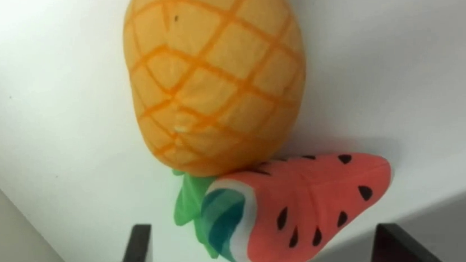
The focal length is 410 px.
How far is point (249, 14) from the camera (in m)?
0.161
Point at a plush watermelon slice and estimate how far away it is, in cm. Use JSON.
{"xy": [281, 206], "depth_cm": 19.2}
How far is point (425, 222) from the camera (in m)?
0.264
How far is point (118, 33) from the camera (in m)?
0.219
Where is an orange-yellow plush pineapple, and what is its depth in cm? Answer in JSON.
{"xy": [213, 36], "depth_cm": 16.1}
